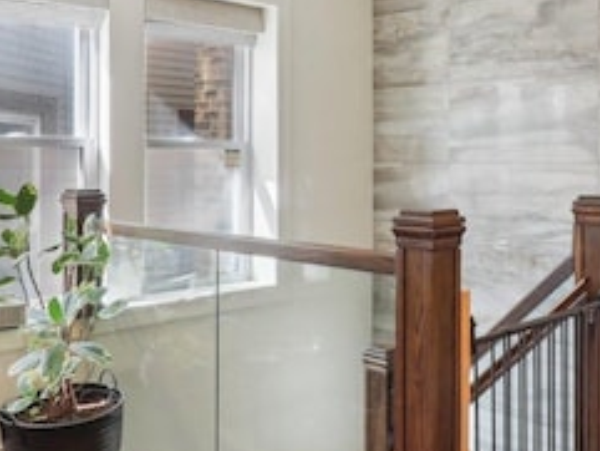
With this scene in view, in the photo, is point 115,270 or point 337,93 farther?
point 337,93

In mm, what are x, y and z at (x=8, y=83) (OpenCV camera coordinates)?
(-1260, -629, 3462)

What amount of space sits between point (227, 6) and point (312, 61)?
0.62m

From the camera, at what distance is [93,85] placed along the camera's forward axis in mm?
3678

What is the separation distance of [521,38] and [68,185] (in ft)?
7.89

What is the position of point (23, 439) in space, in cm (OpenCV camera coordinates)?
(-102, 79, 303)

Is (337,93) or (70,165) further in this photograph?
(337,93)

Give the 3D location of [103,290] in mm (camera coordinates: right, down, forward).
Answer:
(-819, 266, 3363)

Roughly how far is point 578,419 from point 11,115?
2670 mm

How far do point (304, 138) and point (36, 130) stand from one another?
1476 millimetres

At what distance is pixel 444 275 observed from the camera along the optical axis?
6.45 feet

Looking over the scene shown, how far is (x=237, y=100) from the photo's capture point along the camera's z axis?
4.32 m

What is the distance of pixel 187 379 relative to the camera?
129 inches

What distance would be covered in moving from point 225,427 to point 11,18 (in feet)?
6.44

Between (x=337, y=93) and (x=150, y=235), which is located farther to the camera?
(x=337, y=93)

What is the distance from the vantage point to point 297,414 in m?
3.28

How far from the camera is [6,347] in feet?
11.0

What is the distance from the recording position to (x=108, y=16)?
3.61m

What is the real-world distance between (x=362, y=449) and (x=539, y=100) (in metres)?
2.02

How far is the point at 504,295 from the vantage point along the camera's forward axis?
416 cm

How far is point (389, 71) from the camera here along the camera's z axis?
467cm
